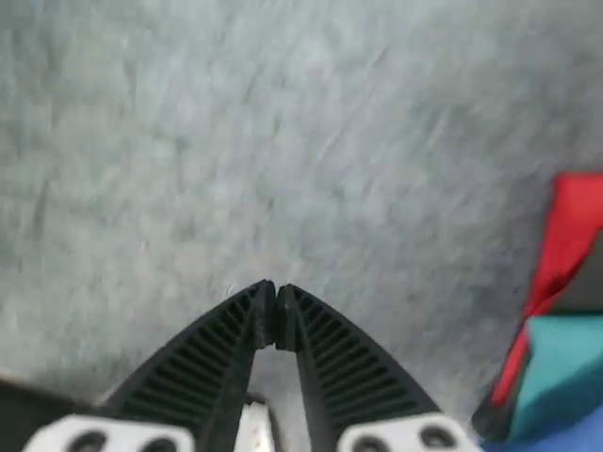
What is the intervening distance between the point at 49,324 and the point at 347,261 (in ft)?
0.585

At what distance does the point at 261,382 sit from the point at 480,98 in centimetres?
20.6

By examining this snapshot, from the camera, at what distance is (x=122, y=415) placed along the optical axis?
0.078m

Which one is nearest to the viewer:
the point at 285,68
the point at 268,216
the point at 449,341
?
the point at 285,68

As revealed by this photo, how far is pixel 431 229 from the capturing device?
0.768 feet

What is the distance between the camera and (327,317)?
11.2 centimetres

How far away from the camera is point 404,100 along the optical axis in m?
0.210

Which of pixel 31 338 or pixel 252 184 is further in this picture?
pixel 31 338

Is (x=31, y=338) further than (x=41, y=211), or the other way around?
(x=31, y=338)

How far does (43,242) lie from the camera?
232 millimetres

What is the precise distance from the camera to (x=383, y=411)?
8.2cm

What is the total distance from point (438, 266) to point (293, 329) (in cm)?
15.0

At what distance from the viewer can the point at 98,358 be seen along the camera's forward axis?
10.22 inches

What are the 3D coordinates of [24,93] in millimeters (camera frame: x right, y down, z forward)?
(-139, -64, 205)

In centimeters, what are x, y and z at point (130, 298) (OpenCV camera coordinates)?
(-10.4, 4.1, 24.5)

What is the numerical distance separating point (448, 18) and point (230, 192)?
136 mm

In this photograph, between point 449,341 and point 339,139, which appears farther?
point 449,341

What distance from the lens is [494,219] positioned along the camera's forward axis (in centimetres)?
23.3

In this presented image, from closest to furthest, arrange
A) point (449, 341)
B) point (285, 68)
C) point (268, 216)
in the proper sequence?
point (285, 68) → point (268, 216) → point (449, 341)

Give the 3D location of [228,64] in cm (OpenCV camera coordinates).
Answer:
(-3.9, -7.7, 20.3)

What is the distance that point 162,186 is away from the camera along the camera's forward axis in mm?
224

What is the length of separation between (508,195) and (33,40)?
24.7 centimetres
